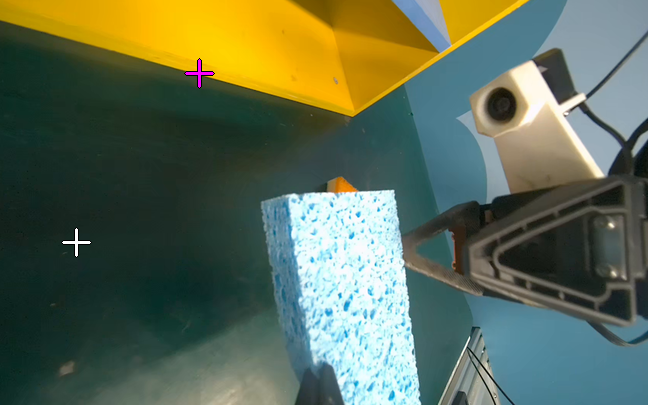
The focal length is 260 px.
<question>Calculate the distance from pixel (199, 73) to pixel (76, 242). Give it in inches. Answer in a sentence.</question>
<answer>Between pixel (199, 73) and pixel (76, 242), the distance is 5.8 inches.</answer>
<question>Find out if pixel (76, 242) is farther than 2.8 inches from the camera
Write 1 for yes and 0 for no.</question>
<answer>1</answer>
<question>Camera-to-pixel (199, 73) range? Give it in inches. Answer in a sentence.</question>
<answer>Seen from the camera, pixel (199, 73) lies at a depth of 8.6 inches.</answer>
